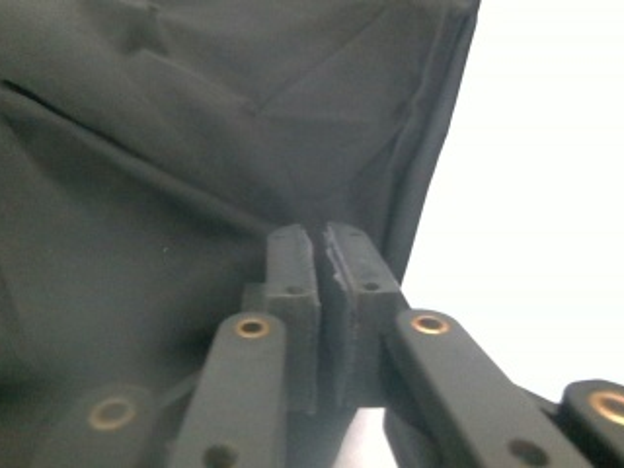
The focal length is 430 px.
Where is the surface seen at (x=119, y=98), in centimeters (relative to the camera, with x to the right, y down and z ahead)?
(-7.4, -5.3, 15.8)

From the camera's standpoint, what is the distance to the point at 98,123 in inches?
6.11

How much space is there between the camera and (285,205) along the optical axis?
154mm

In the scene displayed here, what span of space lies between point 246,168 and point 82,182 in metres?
0.062

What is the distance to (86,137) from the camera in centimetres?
15.4

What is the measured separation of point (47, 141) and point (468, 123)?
16.8 cm

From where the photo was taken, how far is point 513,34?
206 millimetres

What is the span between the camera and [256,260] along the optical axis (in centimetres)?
14.2

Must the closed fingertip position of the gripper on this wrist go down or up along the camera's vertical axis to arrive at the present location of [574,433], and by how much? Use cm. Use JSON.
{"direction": "down", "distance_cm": 1.9}

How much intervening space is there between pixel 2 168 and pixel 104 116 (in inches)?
1.71

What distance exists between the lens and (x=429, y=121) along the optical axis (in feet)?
0.550

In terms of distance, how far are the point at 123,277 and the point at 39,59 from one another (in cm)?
9.7

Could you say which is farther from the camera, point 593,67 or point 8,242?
point 593,67

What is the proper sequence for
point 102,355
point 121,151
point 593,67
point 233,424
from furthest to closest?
point 593,67 → point 121,151 → point 102,355 → point 233,424

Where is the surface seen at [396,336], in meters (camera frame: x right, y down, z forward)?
(0.014, 0.017, 0.072)

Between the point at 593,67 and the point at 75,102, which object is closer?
the point at 75,102

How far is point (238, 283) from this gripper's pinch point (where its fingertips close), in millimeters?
37

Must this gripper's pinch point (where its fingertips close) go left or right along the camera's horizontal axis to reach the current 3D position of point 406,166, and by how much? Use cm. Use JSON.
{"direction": "right", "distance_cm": 3.6}

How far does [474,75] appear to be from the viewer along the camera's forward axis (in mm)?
192

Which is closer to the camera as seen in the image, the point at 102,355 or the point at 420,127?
the point at 102,355

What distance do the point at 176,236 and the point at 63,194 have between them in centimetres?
4.8

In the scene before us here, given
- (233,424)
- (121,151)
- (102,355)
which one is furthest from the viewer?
(121,151)

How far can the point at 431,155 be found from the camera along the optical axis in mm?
162

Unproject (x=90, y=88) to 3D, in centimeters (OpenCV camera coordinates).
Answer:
(-8.6, -5.6, 15.7)

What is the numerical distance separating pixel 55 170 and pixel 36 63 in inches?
1.76

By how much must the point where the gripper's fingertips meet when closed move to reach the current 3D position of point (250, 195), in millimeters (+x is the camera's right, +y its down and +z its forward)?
(-22, -20, 41)

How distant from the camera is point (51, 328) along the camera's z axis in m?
0.124
